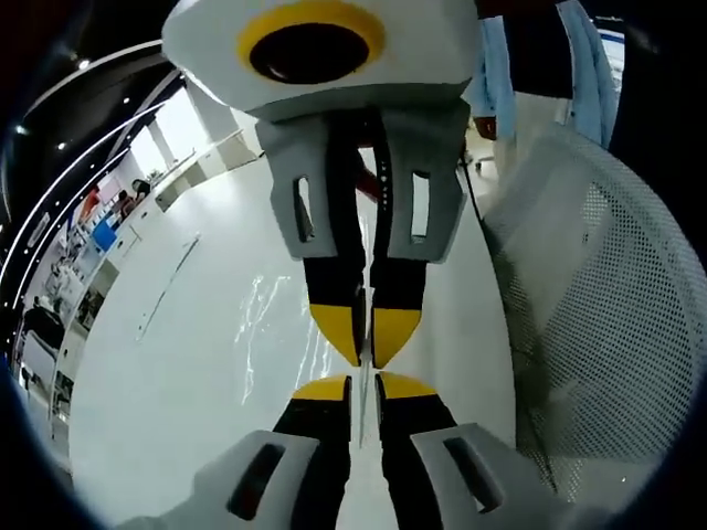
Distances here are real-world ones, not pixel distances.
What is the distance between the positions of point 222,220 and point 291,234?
503 millimetres

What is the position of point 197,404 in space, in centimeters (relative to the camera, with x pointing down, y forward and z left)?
(17.0, 19.3, 19.6)

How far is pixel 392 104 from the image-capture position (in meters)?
0.069

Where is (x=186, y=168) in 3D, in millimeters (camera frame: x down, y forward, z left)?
(-1247, 2219, 2239)

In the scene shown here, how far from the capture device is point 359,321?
12.2 centimetres

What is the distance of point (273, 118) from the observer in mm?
78

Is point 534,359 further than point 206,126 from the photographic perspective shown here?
No

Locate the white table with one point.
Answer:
[155,409]

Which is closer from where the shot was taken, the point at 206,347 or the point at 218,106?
the point at 206,347

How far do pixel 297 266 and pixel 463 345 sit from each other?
225mm

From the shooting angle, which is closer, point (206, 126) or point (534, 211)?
point (534, 211)

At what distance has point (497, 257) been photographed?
9.97 inches

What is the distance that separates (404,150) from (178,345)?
38.3cm

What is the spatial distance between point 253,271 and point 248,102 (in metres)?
0.300

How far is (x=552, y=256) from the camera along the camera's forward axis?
0.166 metres

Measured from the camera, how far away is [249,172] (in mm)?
705

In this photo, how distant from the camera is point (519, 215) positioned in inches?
8.73

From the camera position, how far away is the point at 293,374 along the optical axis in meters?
0.205
